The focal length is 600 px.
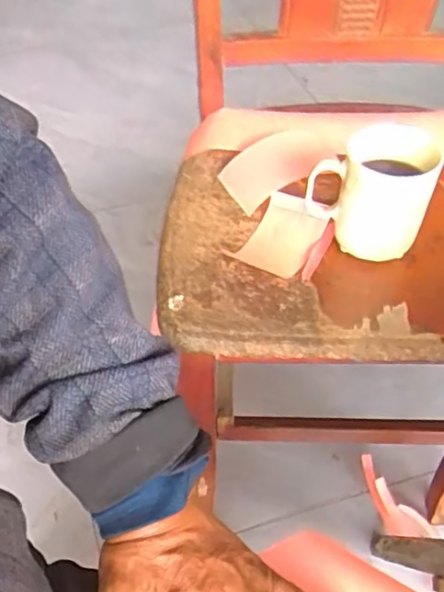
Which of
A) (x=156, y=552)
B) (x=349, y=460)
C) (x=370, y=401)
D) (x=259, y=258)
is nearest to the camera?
(x=156, y=552)

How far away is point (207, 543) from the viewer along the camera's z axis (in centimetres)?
34.4

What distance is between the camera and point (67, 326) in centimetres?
33.3

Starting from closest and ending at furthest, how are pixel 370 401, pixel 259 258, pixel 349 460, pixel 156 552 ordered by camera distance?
pixel 156 552
pixel 259 258
pixel 349 460
pixel 370 401

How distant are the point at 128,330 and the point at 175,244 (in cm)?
29.3

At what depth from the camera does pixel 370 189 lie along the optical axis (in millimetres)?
566

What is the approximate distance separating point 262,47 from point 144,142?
89.2cm

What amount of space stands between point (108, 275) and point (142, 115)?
137.1cm

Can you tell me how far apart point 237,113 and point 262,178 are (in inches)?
6.04

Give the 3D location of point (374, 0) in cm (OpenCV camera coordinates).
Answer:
(17.3, -33.3, 76.6)

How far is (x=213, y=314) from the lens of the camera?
1.859 ft

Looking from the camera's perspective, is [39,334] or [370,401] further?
[370,401]

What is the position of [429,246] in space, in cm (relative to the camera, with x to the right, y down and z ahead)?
(20.6, -4.5, 62.7)

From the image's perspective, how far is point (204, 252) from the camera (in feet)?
2.064

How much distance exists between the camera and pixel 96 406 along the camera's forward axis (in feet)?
1.077

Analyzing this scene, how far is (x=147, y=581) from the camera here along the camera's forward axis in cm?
31.4

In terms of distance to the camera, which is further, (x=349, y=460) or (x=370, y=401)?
(x=370, y=401)

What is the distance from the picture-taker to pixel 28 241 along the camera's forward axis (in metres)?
0.325

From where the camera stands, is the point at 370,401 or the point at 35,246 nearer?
the point at 35,246

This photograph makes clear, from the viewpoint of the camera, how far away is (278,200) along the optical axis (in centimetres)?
66.6

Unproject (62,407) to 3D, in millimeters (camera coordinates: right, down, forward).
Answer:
(-91, 64, 331)

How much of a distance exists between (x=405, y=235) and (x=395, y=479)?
0.471 metres
